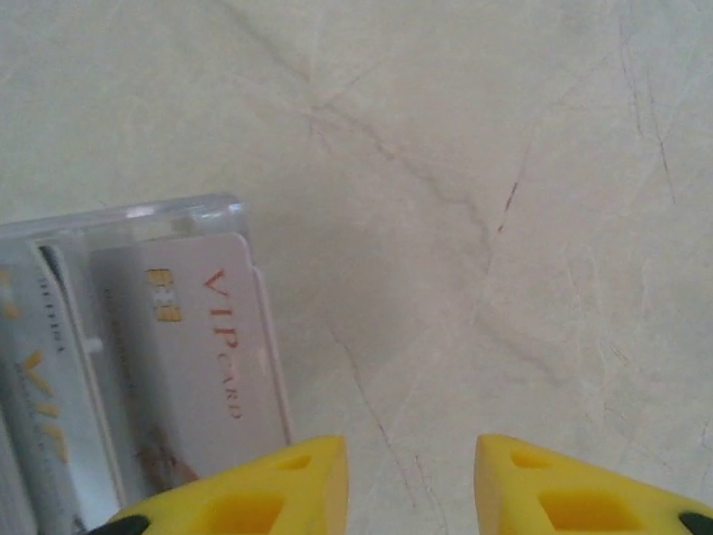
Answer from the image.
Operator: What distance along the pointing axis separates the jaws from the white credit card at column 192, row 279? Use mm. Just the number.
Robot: 20
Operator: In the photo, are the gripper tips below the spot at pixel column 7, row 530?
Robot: no
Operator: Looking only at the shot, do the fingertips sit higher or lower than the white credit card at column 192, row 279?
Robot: lower
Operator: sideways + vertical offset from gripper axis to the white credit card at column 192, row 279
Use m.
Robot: 0.042 left, 0.027 up
